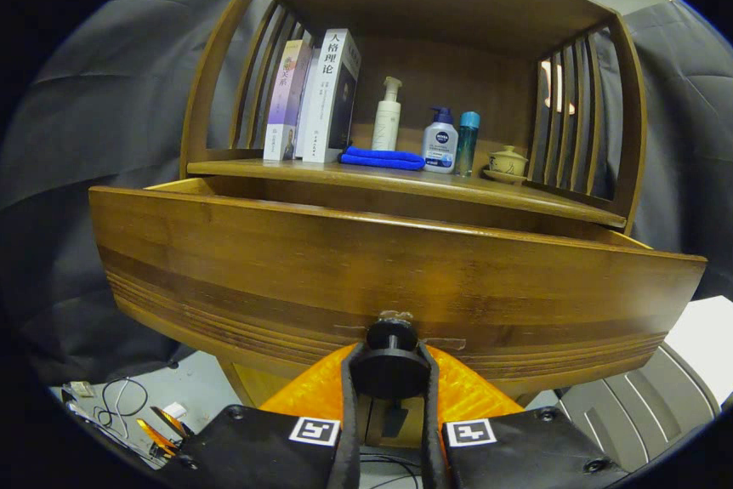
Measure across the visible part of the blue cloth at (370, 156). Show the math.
Physical size ≈ 13.0 cm
Edge pixels: (342, 154), (424, 162)
Apparent size = √((424 − 342)² + (162 − 154)²) = 82 px
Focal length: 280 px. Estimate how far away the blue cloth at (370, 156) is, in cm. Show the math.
Distance = focal length × physical size ÷ apparent size = 280 × 13.0 ÷ 82 = 44.4 cm
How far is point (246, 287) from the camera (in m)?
0.140
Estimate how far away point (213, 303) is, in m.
0.145
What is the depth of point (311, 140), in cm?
36.7
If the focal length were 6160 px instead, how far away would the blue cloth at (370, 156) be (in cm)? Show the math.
Distance = focal length × physical size ÷ apparent size = 6160 × 13.0 ÷ 82 = 976.6 cm
